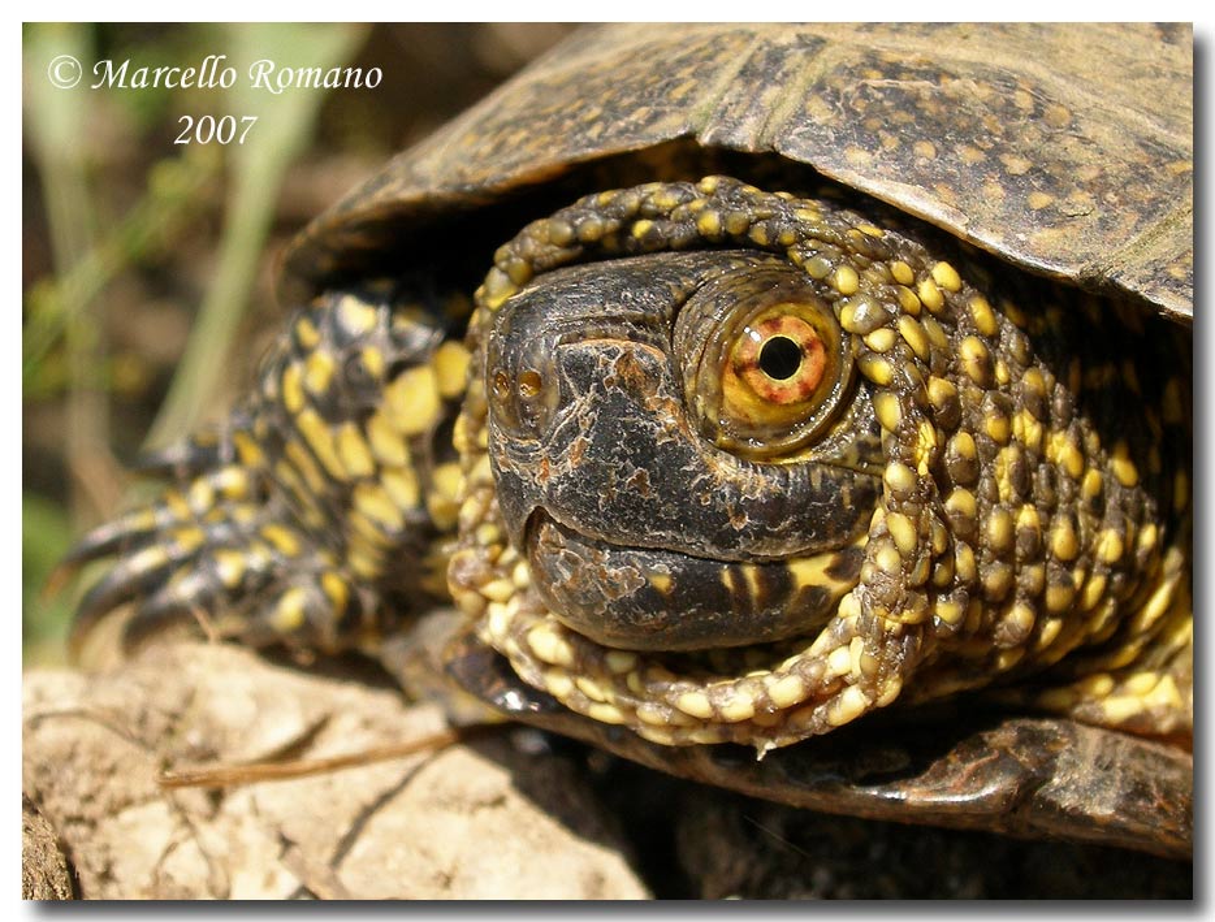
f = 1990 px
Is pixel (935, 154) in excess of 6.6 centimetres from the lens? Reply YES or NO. YES
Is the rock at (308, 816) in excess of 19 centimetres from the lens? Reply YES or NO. NO
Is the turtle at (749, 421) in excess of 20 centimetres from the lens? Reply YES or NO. NO
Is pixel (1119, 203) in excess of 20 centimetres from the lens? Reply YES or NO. NO
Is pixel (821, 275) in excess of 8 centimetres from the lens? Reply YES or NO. YES
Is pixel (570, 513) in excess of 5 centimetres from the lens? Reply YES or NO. YES
